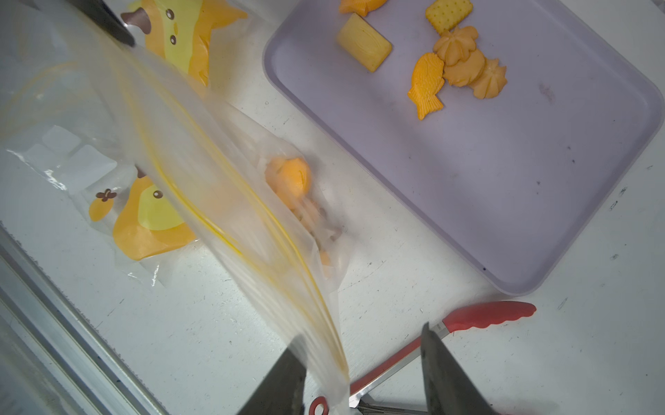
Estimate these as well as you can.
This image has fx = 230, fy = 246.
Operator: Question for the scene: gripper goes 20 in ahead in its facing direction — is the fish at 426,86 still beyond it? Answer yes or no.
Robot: No.
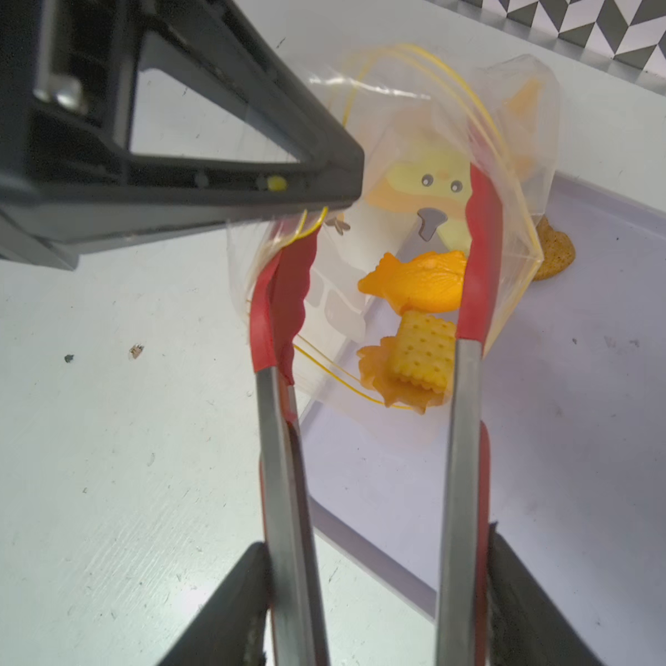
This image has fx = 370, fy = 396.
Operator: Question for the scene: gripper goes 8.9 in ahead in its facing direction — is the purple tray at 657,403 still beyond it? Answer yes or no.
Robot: No.
